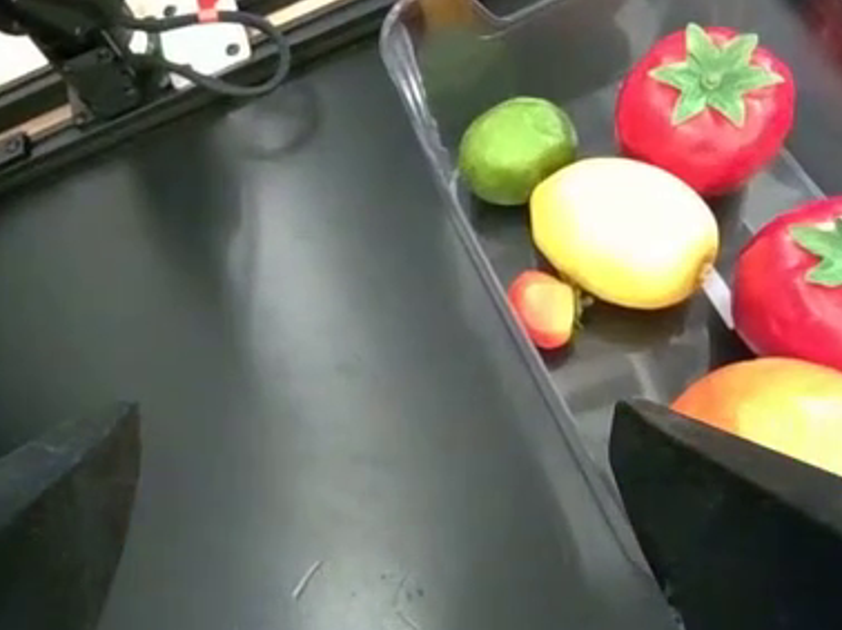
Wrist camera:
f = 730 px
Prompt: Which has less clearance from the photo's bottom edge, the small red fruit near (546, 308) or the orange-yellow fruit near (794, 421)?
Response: The orange-yellow fruit

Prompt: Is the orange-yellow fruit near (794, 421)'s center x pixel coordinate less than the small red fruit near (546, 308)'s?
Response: No

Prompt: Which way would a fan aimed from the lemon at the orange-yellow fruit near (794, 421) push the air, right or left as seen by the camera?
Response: Right

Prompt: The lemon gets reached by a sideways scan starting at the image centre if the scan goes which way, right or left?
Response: Right

